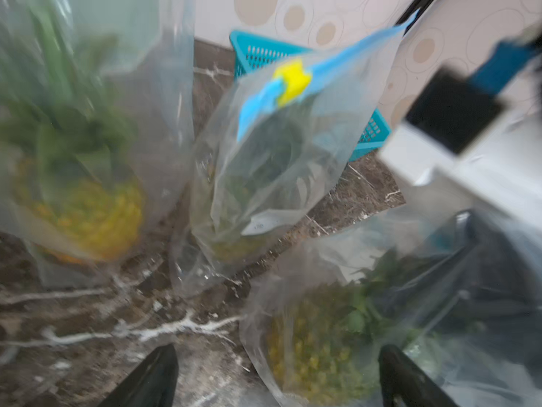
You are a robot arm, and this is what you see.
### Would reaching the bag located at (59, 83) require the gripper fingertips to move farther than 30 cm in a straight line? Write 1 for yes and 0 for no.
0

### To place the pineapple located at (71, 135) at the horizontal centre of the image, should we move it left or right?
right

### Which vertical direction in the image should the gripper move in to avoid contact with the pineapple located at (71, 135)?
down

